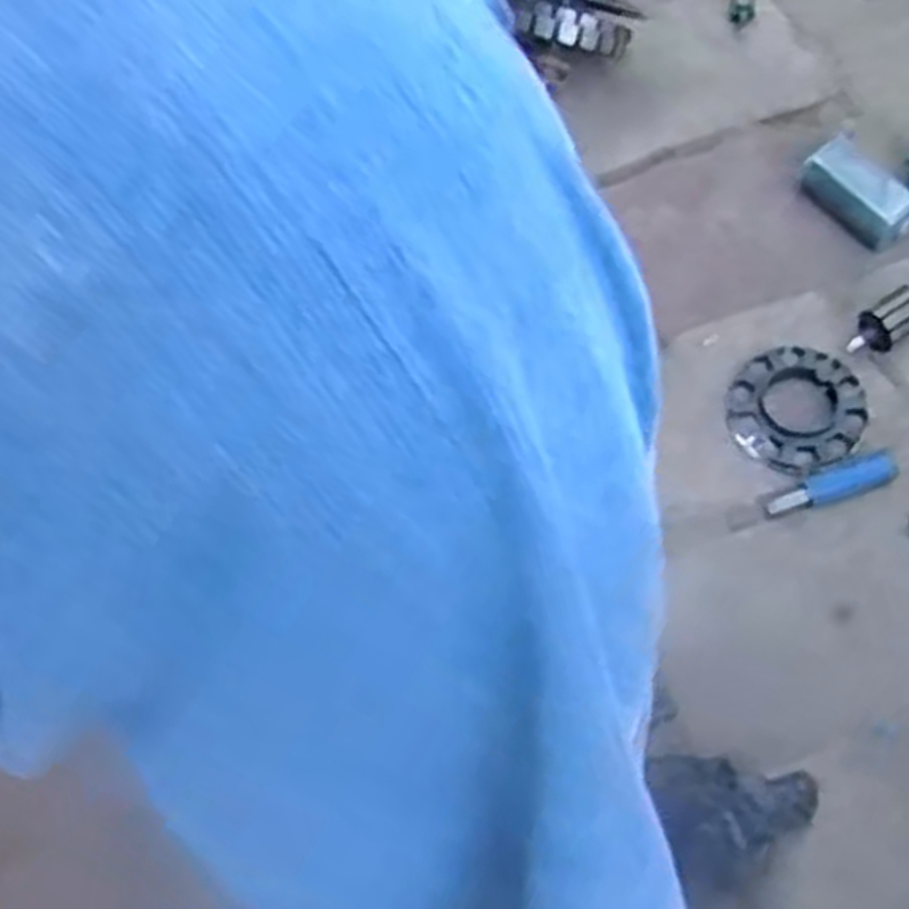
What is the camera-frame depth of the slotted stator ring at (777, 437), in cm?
67.3
